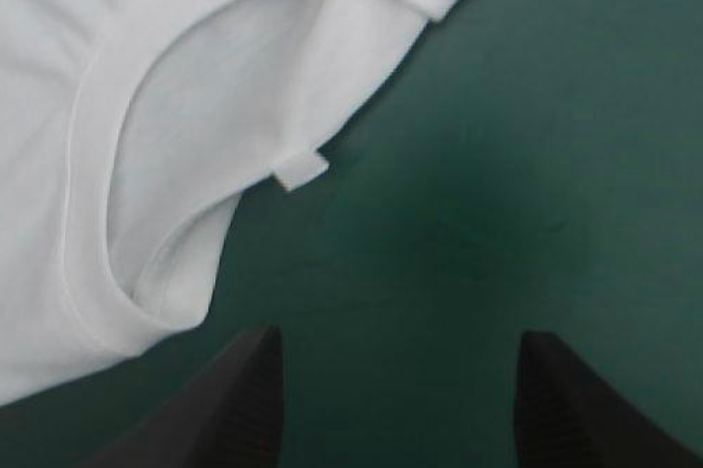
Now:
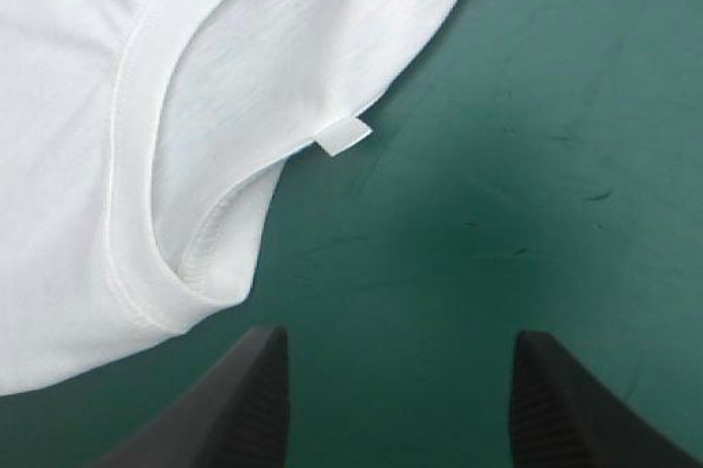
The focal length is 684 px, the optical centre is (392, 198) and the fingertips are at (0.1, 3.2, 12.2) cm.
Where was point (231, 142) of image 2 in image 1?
[189, 171]
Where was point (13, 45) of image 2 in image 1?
out of view
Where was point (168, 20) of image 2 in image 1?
[126, 50]
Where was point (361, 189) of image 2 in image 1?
[321, 218]
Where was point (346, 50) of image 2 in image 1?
[305, 86]
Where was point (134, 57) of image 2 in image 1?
[91, 85]
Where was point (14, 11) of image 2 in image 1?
out of view
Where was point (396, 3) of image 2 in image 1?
[355, 42]
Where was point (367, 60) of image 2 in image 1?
[325, 96]
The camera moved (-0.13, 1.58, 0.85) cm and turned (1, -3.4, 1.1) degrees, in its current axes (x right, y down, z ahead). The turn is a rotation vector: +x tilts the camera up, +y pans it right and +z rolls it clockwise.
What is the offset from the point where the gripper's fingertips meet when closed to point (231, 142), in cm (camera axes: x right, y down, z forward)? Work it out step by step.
Match in image 1: (189, 171)
Lens distortion: small
With the camera's turn undone = (189, 171) rotated by (-1, 3.4, -1.1) degrees = (232, 187)
Shift in y = 187 − 142 = 45 px
Pixels from centre = 187 − 198 = -11 px
Depth = (focal length × move down − pixels from centre × move ahead) ÷ shift = (684 × 1.58 − (-11) × 0.85) ÷ 45 = (1080.72 − (-9.35)) ÷ 45 = 1090.07 ÷ 45 = 24.2 cm
Right of the camera = (x − centre x) × depth ÷ focal length = (231 − 392) × 24.2 ÷ 684 = -5.7 cm
Down from the camera = (y − centre y) × depth ÷ focal length = (142 − 198) × 24.2 ÷ 684 = -2.0 cm
Offset = (right, down, depth) − fingertips = (-5.7, -2.0, 24.2) − (0.1, 3.2, 12.2) = (-5.8, -5.2, 12.0) cm
Between the fingers? no
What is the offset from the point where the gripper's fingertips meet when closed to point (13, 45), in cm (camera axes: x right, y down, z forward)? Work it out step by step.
Match in image 1: out of view, so can't triangulate
Depth by eye ≈ 25.3 cm
Right of the camera ≈ -13.8 cm
Down from the camera ≈ -5.6 cm
Offset = (right, down, depth) − fingertips = (-13.8, -5.6, 25.3) − (0.1, 3.2, 12.2) = (-13.9, -8.8, 13.1) cm
Between the fingers? no
